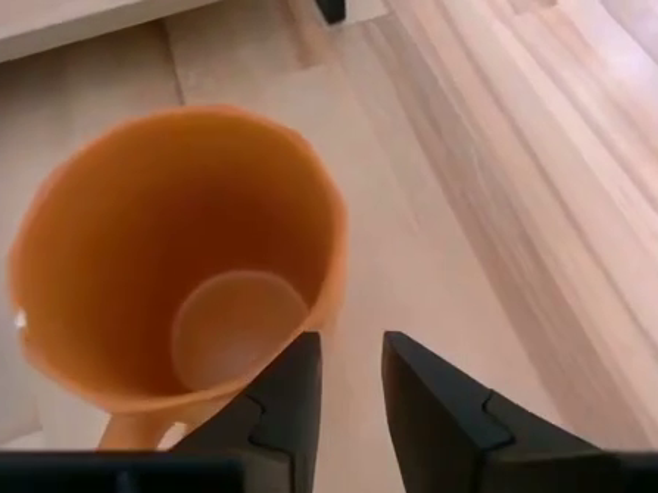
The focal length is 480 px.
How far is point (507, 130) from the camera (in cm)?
24.7
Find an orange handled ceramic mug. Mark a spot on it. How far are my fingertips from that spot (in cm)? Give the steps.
Where the fingertips would meet: pixel (358, 349), depth ≈ 10.9 cm
Orange handled ceramic mug: pixel (177, 255), depth ≈ 18.1 cm
Ahead = object depth - fingertip depth = 18.1 - 10.9 = 7.2 cm
Right of the fingertips ≈ -6.2 cm
Down from the fingertips ≈ -2.3 cm
Straight-line distance = √(ahead² + right² + down²) = √(7.2² + (-6.2)² + (-2.3)²) = 9.8 cm
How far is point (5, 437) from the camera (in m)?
0.20
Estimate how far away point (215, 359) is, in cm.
19.1
